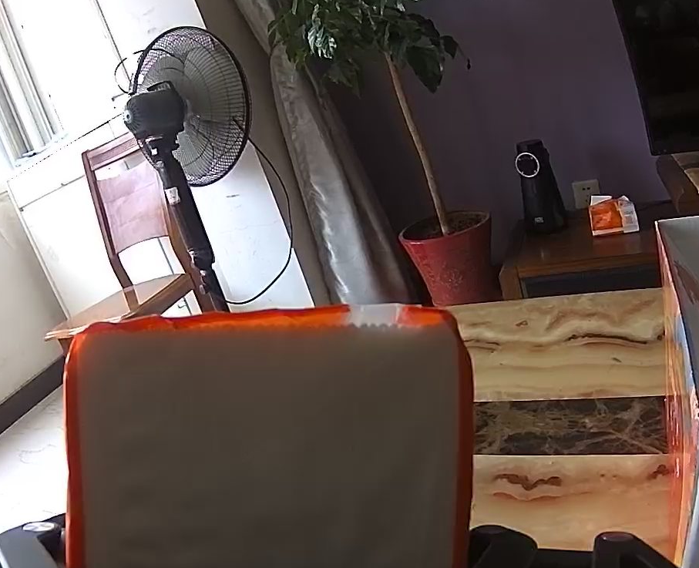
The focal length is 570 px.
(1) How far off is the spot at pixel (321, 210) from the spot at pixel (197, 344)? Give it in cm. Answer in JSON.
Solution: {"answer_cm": 159.7}
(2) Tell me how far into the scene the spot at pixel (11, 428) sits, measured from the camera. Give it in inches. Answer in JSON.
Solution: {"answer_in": 88.0}
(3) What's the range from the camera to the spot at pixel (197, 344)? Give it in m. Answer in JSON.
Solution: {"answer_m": 0.081}
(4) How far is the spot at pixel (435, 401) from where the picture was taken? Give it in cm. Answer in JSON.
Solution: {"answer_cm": 8.3}
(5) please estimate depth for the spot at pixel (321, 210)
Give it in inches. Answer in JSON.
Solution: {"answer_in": 65.4}
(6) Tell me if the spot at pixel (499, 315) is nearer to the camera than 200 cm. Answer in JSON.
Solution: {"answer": true}
